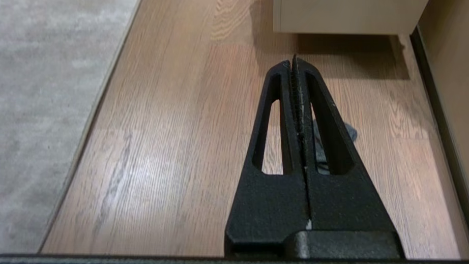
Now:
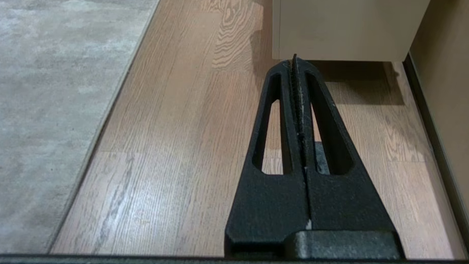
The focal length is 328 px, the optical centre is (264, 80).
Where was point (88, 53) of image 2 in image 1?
[81, 25]
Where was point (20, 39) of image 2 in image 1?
[9, 11]
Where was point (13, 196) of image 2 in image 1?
[12, 174]
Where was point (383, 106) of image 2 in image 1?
[387, 81]
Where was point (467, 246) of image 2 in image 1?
[467, 219]
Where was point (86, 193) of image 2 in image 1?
[85, 170]
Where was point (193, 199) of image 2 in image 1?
[193, 177]
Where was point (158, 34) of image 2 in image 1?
[154, 4]
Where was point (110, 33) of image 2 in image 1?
[103, 3]
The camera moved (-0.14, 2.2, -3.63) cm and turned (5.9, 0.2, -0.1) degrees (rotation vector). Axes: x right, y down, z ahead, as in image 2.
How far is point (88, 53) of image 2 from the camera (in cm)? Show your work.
Same point in image 1: (81, 25)
Lens distortion: small
Without the rotation = (81, 25) rotated by (-5.9, -0.2, 0.1) degrees = (82, 59)
Disparity in x = 82 − 88 = -6 px, too small to triangulate
Estimated depth ≈ 111.7 cm
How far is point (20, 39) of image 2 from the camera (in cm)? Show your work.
Same point in image 1: (9, 11)
Lens distortion: small
Without the rotation = (9, 11) rotated by (-5.9, -0.2, 0.1) degrees = (11, 45)
Disparity in x = 11 − 20 = -9 px, too small to triangulate
Estimated depth ≈ 116.4 cm
